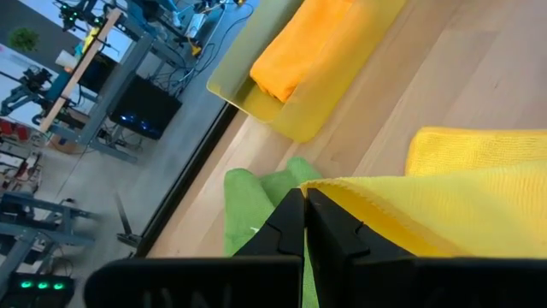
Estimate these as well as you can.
- At what distance from the camera does point (x=145, y=48) appear?
- 2.73 metres.
- need distance point (x=208, y=161) to point (x=334, y=69)
- 0.24 metres.
- What distance is point (x=334, y=69) from the camera at?
- 0.31 metres.
- dist point (x=55, y=91) to point (x=49, y=279)?
- 1.68 metres.
- is the camera less than 1 metre away from point (x=55, y=91)
Return a boolean.
- False
- hey which is further back, point (x=220, y=66) or point (x=49, y=279)
- Point (x=49, y=279).
- Please tell me the depth of point (x=208, y=161) as seen from the camera.
- 0.43 metres.
- the depth at point (x=126, y=206)?
- 2.55 metres.
